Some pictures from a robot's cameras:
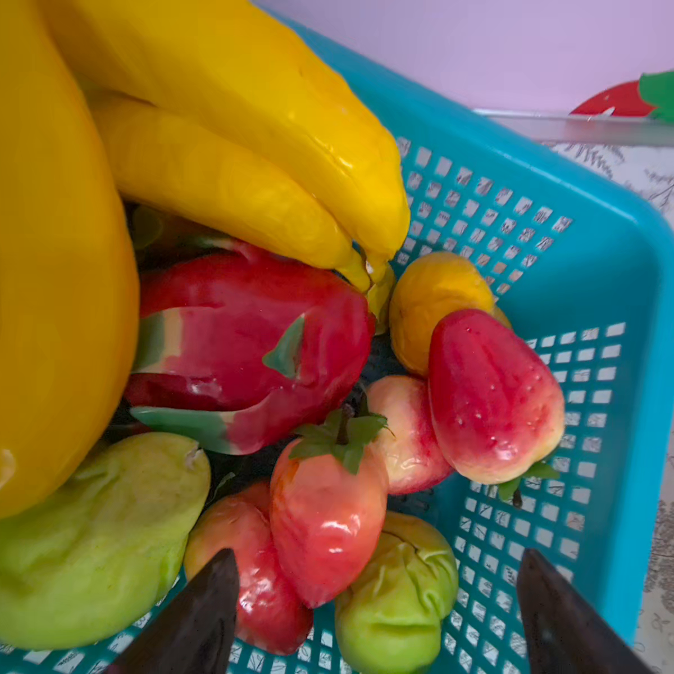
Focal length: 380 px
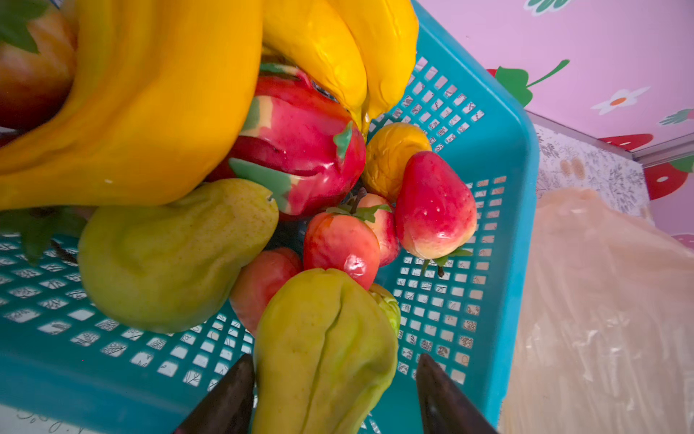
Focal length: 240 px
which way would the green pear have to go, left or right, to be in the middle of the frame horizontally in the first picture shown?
right
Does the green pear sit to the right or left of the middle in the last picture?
left
